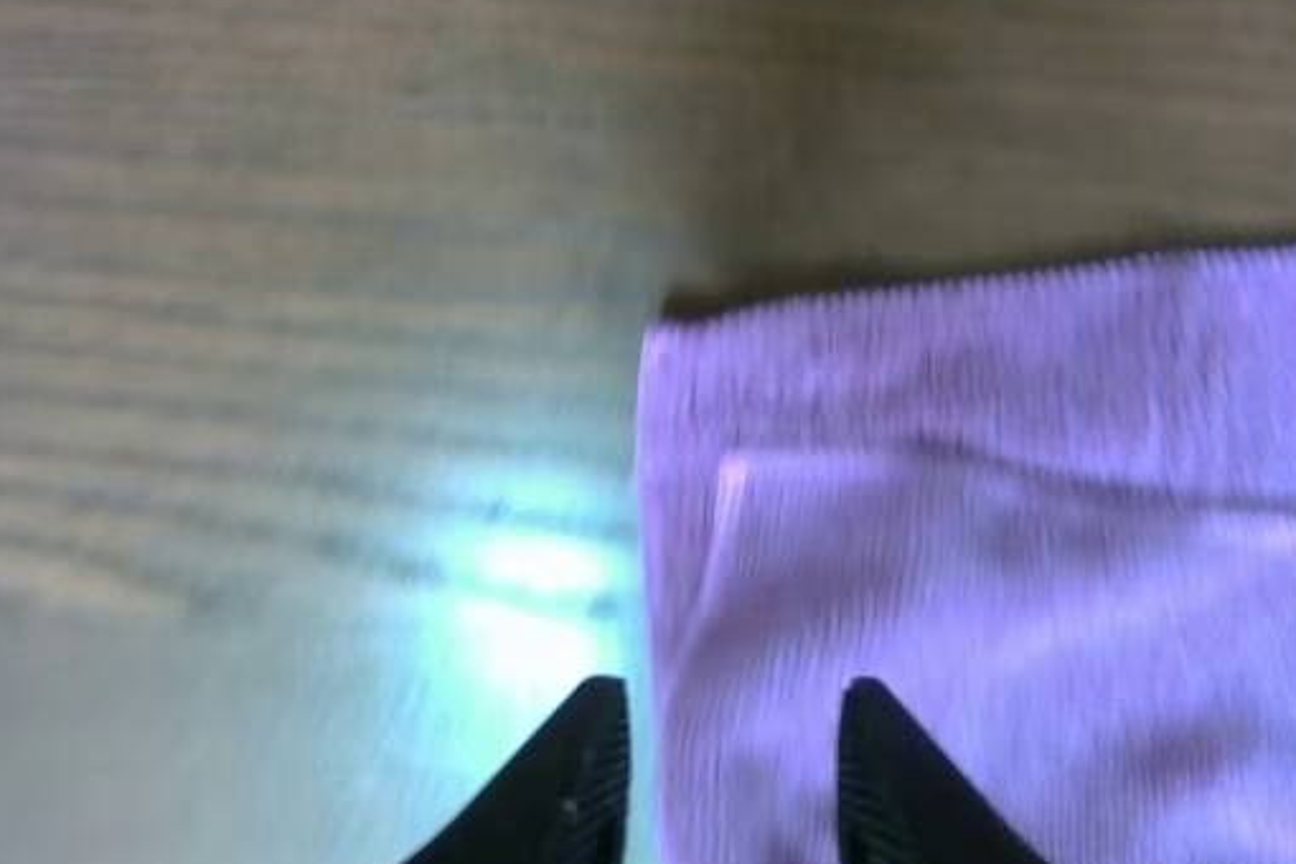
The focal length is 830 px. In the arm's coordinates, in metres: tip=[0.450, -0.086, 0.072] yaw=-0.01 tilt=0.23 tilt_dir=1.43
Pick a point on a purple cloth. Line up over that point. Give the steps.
Purple cloth: at (1111, 499)
Going straight down, the gripper lands at: (710, 503)
Offset right in the picture ≈ 0.084 m
Offset up in the picture ≈ 0.001 m
Picture right, in the arm's axes = (cos(yaw), sin(yaw)) = (cos(-0.01), sin(-0.01)) = (1.000, -0.010)
Picture up, in the arm's axes = (-sin(yaw), cos(yaw)) = (0.010, 1.000)
Move = offset right × picture right + offset up × picture up = 0.084 × (1.000, -0.010) + 0.001 × (0.010, 1.000) = (0.084, 0.000) m
New position = tip + move = (0.450, -0.086) + (0.084, 0.000) = (0.534, -0.086) m
Length of the move = √(0.084² + 0.000²) = 0.084 m
Already lined up (within 0.02 m)? 0.084 ≥ 0.02, so no
